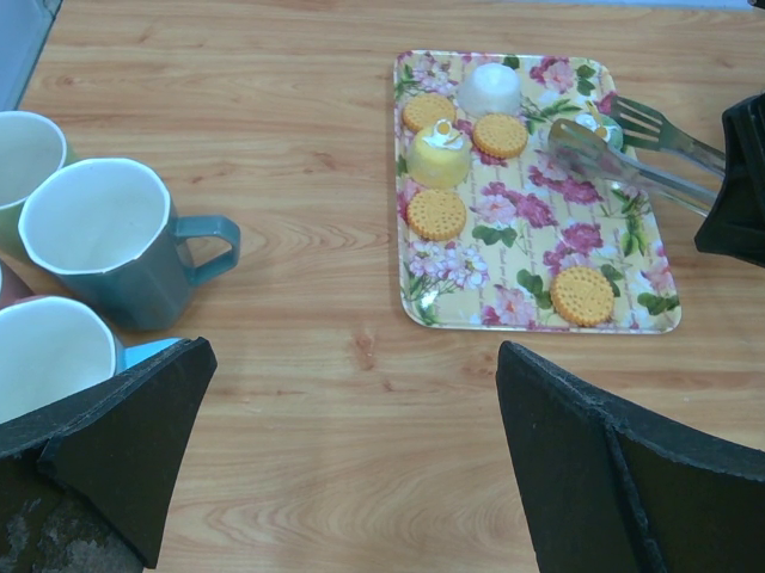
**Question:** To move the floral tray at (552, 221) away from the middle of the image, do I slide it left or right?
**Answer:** Right.

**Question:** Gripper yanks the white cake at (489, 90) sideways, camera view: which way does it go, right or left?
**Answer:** Left.

